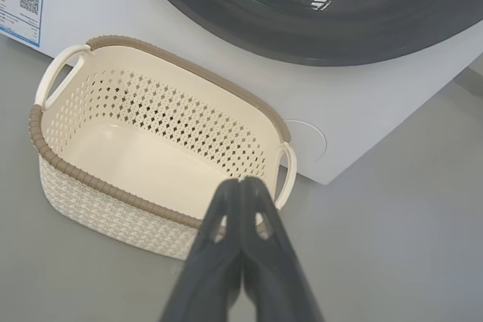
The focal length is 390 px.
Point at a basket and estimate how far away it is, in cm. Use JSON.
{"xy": [148, 131], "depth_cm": 54.9}
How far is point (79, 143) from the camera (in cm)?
49.0
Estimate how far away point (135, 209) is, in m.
0.35
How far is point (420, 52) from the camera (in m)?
0.45
